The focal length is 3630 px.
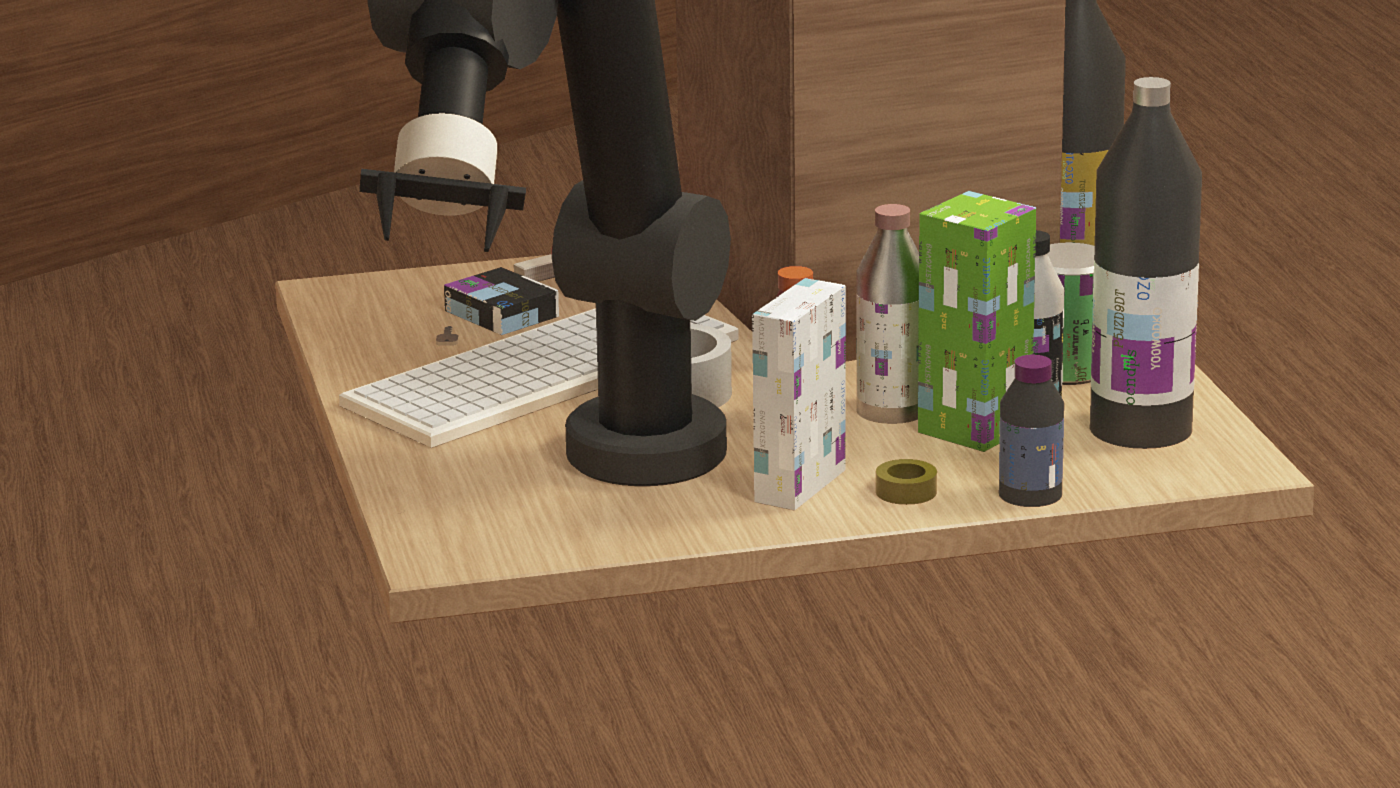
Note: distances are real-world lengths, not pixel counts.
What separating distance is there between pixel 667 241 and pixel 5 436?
226.3cm

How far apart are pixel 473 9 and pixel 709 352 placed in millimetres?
500

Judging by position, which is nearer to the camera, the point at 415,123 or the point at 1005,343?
the point at 415,123

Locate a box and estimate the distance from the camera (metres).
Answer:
(972,313), 3.045 metres

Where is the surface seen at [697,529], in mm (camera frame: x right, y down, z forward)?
(-2, 110, 2949)

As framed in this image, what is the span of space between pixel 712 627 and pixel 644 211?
1.53 m

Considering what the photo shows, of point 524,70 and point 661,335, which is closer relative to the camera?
point 661,335

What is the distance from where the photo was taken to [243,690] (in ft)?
14.06

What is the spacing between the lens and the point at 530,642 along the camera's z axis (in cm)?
439.0

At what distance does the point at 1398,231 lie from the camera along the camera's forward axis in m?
5.67

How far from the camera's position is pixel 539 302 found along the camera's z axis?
11.063 feet

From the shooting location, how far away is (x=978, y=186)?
10.709ft

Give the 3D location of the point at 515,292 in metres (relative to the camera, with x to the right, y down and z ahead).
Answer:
(-0.171, -0.094, 3.378)

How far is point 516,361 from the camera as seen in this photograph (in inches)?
127.86

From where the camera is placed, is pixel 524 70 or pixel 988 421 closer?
pixel 988 421

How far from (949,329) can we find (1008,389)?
4.67 inches

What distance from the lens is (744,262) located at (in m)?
3.34

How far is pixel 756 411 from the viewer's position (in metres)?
2.96
